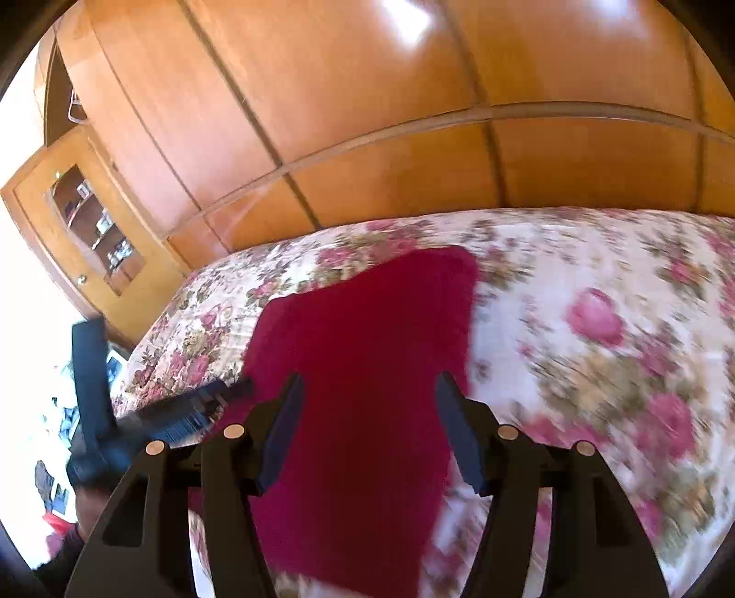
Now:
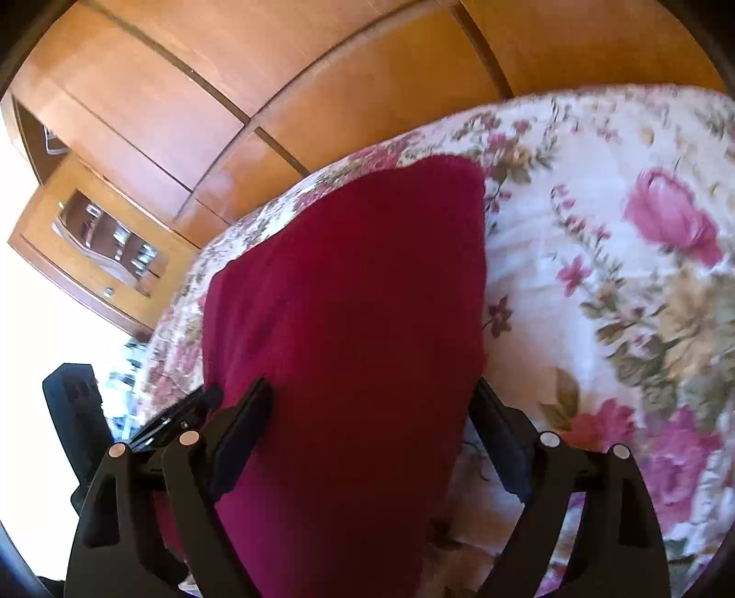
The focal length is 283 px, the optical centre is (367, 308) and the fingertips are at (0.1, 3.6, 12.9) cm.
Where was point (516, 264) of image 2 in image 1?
[491, 341]
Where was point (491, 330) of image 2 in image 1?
[472, 377]
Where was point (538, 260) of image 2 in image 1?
[506, 340]
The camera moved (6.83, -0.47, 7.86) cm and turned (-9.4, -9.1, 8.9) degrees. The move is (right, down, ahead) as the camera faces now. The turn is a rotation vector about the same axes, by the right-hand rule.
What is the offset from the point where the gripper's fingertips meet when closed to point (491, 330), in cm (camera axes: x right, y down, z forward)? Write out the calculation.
In image 1: (472, 377)
Lens distortion: too large to triangulate
Depth by eye: about 12.1 cm
Right of the camera: about 5.7 cm
Down from the camera: about 1.0 cm
From the fingertips = (right, down, depth) - fingertips = (5.7, 1.0, 12.1) - (0.1, 3.6, 12.9) = (5.6, -2.6, -0.8) cm
Between the fingers? no
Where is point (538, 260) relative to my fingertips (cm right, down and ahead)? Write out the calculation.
In image 1: (506, 340)
Lens distortion: significant, but it mostly cancels in the depth
Without the rotation = (506, 340) rotated by (9.4, 9.1, -8.9) degrees = (567, 267)
Shift in x = 567 - 538 = 29 px
Pixels from centre = 567 - 367 = 200 px
Depth = (focal length * move right - pixels from centre * move ahead) / shift = (283 * 6.83 - 200 * 7.86) / 29 = (1932.89 - 1572) / 29 = 360.89 / 29 = 12.4 cm
Right of the camera: about 8.7 cm
Down from the camera: about -2.4 cm
From the fingertips = (right, down, depth) - fingertips = (8.7, -2.4, 12.4) - (0.1, 3.6, 12.9) = (8.6, -6.0, -0.5) cm
Between the fingers? no
